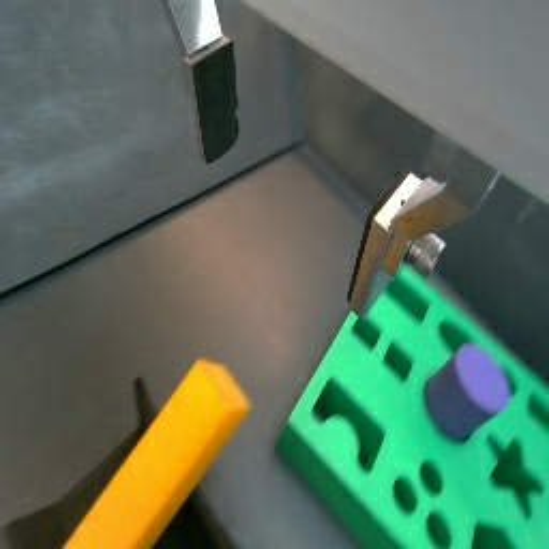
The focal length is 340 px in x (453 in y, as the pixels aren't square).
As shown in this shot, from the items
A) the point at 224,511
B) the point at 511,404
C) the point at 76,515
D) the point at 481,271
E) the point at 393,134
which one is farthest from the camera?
the point at 393,134

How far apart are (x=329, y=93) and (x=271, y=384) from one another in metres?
0.380

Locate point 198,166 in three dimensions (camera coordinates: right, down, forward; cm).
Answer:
(-9.6, -11.2, 46.1)

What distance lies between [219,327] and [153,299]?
0.254 feet

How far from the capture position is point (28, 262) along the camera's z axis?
34.1 centimetres

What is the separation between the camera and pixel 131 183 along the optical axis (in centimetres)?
40.5

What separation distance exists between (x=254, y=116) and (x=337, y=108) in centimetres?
13.8

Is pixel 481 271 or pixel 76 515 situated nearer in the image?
pixel 76 515

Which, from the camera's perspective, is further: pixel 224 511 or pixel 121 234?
pixel 121 234

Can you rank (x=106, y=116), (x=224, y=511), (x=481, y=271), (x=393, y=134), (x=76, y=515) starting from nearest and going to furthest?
(x=76, y=515) < (x=224, y=511) < (x=106, y=116) < (x=481, y=271) < (x=393, y=134)

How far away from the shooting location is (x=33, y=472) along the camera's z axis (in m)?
0.268

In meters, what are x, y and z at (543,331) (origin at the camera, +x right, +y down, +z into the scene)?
(0.358, 0.056, 0.431)

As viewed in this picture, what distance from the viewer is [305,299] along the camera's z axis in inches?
16.66

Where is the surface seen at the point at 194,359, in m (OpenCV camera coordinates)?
(-0.077, 0.066, 0.349)

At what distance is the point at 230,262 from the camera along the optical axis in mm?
423

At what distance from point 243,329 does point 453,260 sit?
32.0 cm

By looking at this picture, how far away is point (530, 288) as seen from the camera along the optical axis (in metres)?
0.432

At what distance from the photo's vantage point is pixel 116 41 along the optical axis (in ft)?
1.303

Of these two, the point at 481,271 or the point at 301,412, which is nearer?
the point at 301,412

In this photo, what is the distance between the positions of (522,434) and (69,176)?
0.517 metres

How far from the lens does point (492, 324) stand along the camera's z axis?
0.467 m

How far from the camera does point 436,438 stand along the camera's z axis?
31.1 centimetres

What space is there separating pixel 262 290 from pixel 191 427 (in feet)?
0.751
